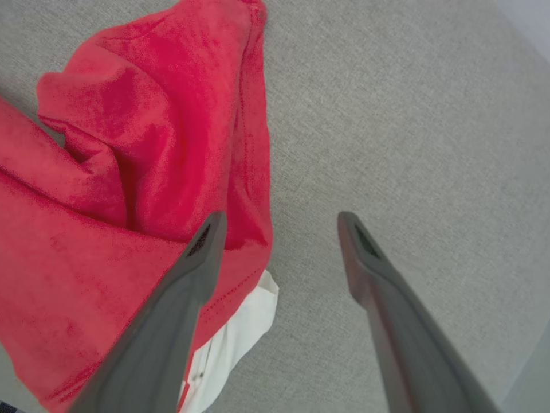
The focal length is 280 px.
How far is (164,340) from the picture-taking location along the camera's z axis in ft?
0.213

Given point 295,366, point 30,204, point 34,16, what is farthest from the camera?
point 295,366

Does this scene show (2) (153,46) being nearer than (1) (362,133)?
Yes

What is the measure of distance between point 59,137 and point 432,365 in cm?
20.1

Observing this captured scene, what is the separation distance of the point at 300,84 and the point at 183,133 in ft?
0.294

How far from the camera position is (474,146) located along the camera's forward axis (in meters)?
0.234

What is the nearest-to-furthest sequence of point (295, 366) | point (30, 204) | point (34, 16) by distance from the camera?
point (30, 204) < point (34, 16) < point (295, 366)

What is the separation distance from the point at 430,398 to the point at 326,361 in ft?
0.612

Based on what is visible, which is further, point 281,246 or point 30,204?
point 281,246

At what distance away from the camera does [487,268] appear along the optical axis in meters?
0.245

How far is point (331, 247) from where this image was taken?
0.209 m

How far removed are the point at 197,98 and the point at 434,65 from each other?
19.2 cm

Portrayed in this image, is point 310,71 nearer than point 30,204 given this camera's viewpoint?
No

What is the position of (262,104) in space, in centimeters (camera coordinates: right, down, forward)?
(-0.8, -7.0, 19.0)

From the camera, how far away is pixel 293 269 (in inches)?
8.05

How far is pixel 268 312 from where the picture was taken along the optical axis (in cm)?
19.0

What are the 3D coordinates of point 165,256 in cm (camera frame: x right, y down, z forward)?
(-5.8, 2.6, 14.8)

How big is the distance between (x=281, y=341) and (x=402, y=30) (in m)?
0.259

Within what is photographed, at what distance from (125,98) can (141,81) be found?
0.52 inches

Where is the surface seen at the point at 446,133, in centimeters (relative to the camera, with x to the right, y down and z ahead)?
(14.0, -5.9, 22.6)

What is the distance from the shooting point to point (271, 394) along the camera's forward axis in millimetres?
213

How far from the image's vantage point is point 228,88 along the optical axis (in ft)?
0.540

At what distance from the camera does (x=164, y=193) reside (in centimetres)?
16.2
